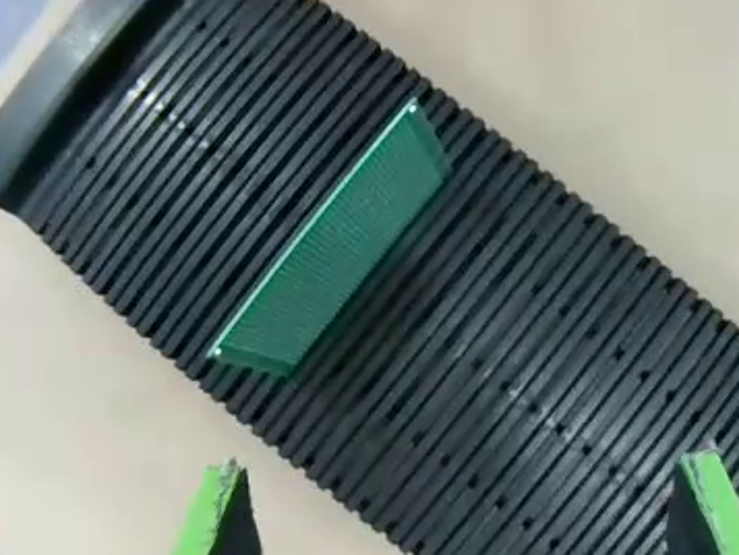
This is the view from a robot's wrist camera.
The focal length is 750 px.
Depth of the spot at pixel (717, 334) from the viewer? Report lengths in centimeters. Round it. 32 centimeters
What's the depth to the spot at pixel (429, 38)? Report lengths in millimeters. 365 millimeters
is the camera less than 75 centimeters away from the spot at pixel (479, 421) Yep
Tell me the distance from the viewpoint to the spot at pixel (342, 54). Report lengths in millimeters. 345 millimeters
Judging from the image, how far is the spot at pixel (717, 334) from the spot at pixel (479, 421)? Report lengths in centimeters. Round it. 12 centimeters
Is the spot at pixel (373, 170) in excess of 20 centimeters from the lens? Yep
